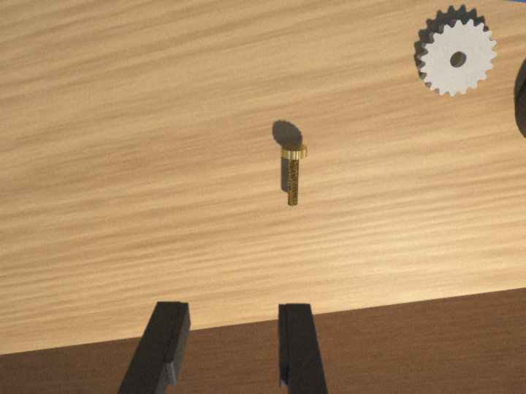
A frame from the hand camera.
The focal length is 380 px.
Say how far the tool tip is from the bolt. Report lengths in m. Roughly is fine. 0.22
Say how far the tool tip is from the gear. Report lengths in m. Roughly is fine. 0.28
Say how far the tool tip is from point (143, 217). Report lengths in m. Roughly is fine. 0.28
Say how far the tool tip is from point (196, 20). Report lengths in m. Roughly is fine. 0.26
